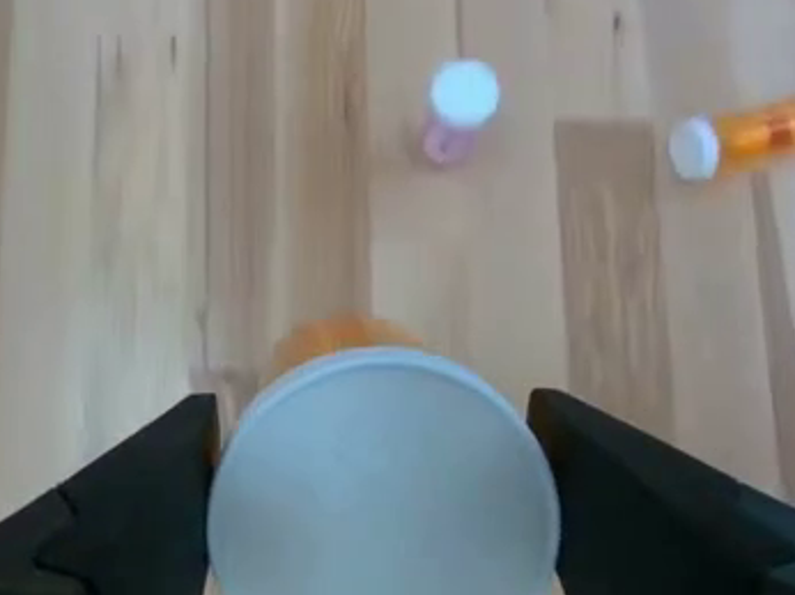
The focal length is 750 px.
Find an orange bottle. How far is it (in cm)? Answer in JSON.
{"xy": [731, 143], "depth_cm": 33.5}
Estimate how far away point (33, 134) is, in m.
0.360
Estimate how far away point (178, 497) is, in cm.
8.3
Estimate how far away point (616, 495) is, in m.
0.080
